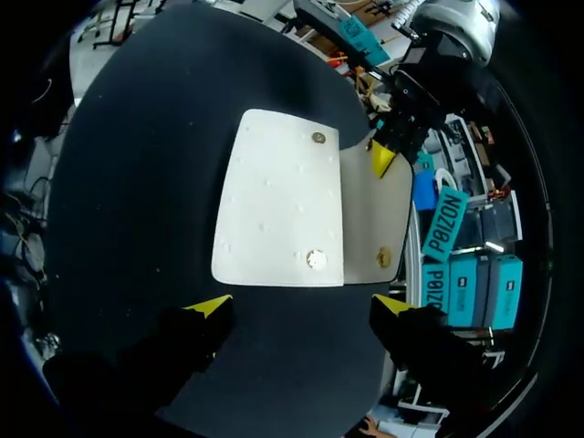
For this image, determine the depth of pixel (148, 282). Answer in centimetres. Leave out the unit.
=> 15
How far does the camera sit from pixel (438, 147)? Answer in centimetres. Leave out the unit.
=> 197
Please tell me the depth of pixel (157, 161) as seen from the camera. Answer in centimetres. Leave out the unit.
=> 17
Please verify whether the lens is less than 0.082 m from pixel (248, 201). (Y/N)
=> N
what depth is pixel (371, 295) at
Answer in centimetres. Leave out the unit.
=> 43
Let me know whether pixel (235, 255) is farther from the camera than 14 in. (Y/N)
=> N
